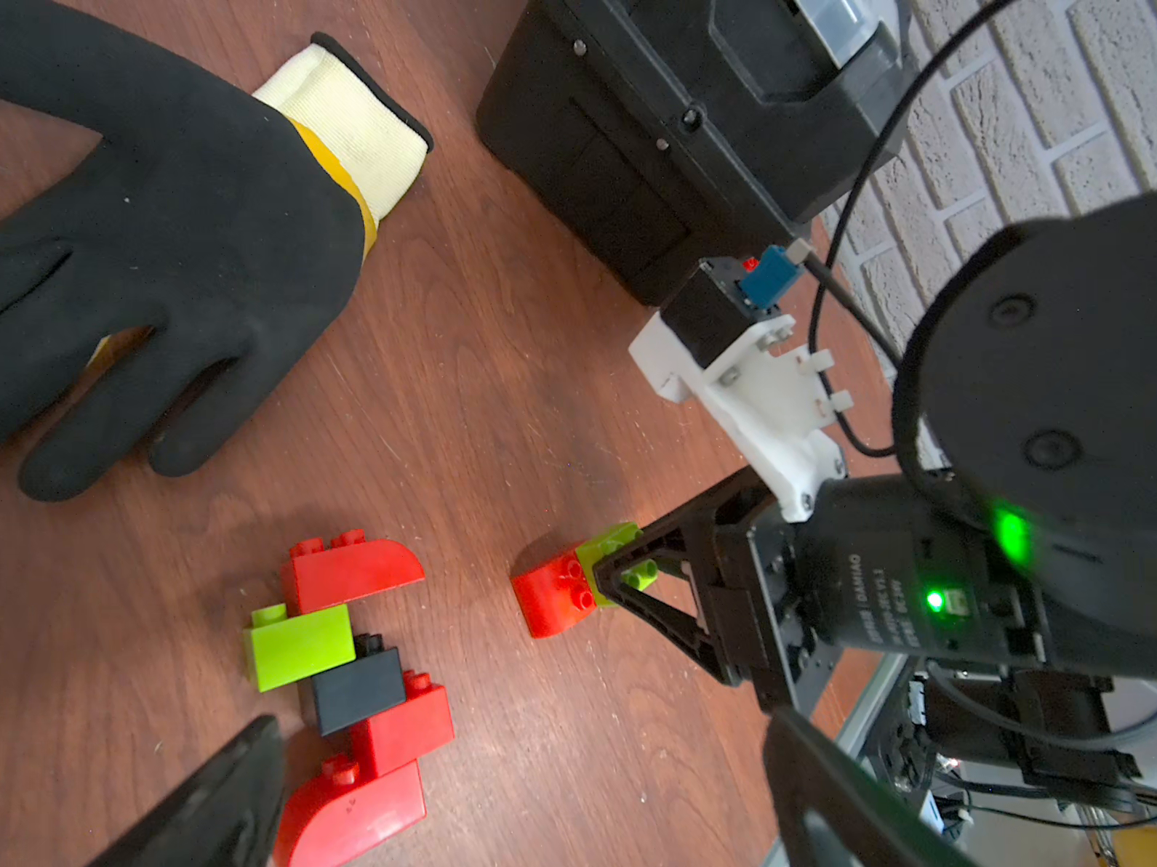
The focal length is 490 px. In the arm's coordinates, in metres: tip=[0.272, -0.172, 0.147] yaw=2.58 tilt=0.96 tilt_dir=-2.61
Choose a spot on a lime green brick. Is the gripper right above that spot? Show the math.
Lime green brick: pixel (299, 646)
Where the gripper would land: (371, 684)
Error right in the image ≈ -0.026 m
Error up in the image ≈ 0.012 m
Image right, in the arm's axes = (cos(yaw), sin(yaw)) = (cos(2.58), sin(2.58)) = (-0.846, 0.533)
Image up, in the arm's axes = (-sin(yaw), cos(yaw)) = (-0.533, -0.846)
Move = error right · image right + error up · image up = -0.026 · (-0.846, 0.533) + 0.012 · (-0.533, -0.846) = (0.016, -0.024) m
Goal = tip + move = (0.272, -0.172) + (0.016, -0.024) = (0.288, -0.196) m
Distance to move = √(0.016² + (-0.024)²) = 0.029 m
Lined up (within 0.02 m)? 0.029 ≥ 0.02, so no
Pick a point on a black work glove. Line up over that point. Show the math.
Black work glove: pixel (202, 234)
Where the gripper would land: (371, 684)
Error right in the image ≈ -0.083 m
Error up in the image ≈ 0.163 m
Image right, in the arm's axes = (cos(yaw), sin(yaw)) = (cos(2.58), sin(2.58)) = (-0.846, 0.533)
Image up, in the arm's axes = (-sin(yaw), cos(yaw)) = (-0.533, -0.846)
Move = error right · image right + error up · image up = -0.083 · (-0.846, 0.533) + 0.163 · (-0.533, -0.846) = (-0.017, -0.182) m
Goal = tip + move = (0.272, -0.172) + (-0.017, -0.182) = (0.255, -0.354) m
Distance to move = √((-0.017)² + (-0.182)²) = 0.183 m
Lined up before the move (within 0.02 m)? 0.183 ≥ 0.02, so no
